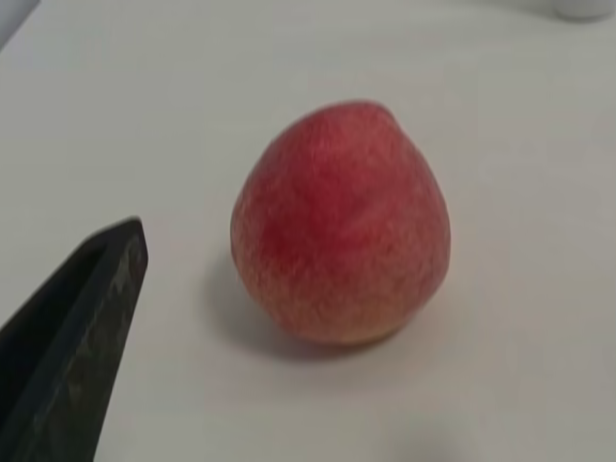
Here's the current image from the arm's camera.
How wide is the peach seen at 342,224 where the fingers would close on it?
70 mm.
